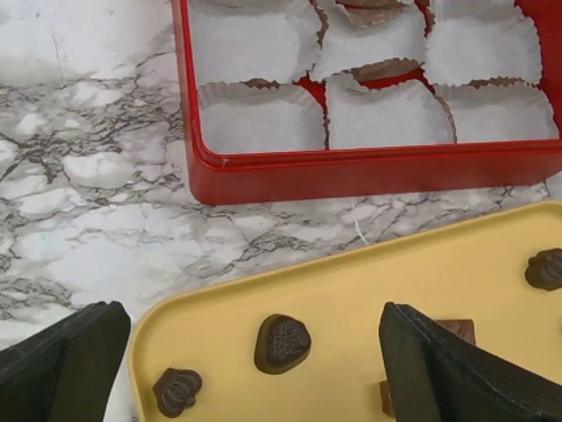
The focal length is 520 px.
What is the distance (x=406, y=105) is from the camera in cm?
34.6

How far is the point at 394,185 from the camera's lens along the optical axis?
0.32 meters

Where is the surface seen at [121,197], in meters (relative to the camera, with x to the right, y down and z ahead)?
(-0.092, -0.008, 0.297)

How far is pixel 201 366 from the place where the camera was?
0.27 meters

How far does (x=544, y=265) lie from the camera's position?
31.9 cm

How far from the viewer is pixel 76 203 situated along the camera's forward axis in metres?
0.29

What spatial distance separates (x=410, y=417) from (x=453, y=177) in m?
0.22

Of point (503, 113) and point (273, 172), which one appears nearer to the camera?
point (273, 172)

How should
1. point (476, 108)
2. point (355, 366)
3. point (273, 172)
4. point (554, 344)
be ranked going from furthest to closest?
point (476, 108), point (554, 344), point (355, 366), point (273, 172)

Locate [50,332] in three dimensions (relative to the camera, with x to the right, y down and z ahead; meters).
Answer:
(-0.053, 0.028, 0.114)

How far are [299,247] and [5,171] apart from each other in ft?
0.57

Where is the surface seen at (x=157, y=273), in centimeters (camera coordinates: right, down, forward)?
(-6.9, 3.5, 28.7)

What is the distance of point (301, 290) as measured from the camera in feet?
0.98

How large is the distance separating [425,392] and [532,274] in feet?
0.83

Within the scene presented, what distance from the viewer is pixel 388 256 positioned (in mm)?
315

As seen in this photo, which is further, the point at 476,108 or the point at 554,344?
the point at 476,108

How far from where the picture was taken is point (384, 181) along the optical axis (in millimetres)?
307

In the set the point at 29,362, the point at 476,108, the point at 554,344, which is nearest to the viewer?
the point at 29,362

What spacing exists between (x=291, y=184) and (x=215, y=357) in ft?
0.34

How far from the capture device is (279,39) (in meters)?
0.34

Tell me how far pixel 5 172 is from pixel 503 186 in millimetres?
312

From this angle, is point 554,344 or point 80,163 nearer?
point 80,163
